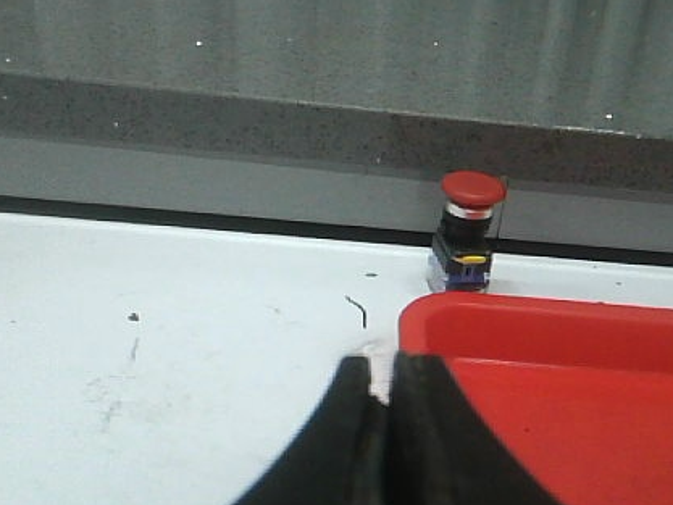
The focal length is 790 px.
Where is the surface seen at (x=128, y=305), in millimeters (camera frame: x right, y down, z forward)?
(-117, 30, 458)

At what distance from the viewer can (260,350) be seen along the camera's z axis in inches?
16.89

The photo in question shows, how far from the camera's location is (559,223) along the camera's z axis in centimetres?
54.2

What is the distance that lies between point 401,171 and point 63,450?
27.2 centimetres

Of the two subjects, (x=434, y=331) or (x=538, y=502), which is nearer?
(x=538, y=502)

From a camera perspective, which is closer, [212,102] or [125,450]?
[125,450]

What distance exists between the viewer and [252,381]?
1.331 ft

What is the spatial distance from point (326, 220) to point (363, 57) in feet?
0.48

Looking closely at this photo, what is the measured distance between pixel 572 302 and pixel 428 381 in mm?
342

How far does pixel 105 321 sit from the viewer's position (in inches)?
17.47

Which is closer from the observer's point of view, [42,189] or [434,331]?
[434,331]

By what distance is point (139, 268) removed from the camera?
0.50 m

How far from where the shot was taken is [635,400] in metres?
0.41

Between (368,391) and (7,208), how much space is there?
0.50m

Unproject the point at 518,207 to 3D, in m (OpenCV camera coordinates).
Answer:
(0.126, -0.031, 0.537)

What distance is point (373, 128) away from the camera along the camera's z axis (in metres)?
0.51

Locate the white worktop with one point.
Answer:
(121, 367)

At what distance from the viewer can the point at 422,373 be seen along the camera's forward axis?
4.43 inches
